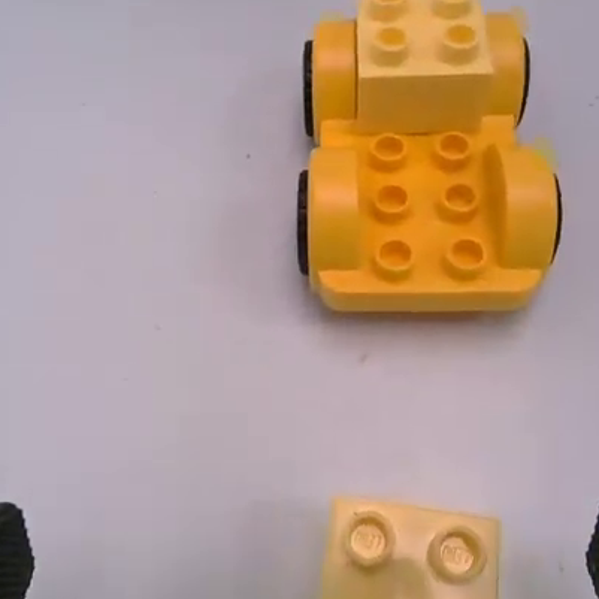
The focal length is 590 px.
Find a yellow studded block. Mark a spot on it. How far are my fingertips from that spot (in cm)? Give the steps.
Where the fingertips would meet: at (311, 534), depth: about 9.5 cm
Yellow studded block: at (410, 574), depth: about 10.6 cm
Forward = object depth - fingertip depth = 10.6 - 9.5 = 1.1 cm
Right of the fingertips: about 1.8 cm
Down from the fingertips: about 1.1 cm
Distance = sqrt(forward^2 + right^2 + down^2) = sqrt(1.1^2 + 1.8^2 + 1.1^2) = 2.4 cm
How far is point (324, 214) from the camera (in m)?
0.13
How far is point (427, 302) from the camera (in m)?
0.14
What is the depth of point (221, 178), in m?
0.18
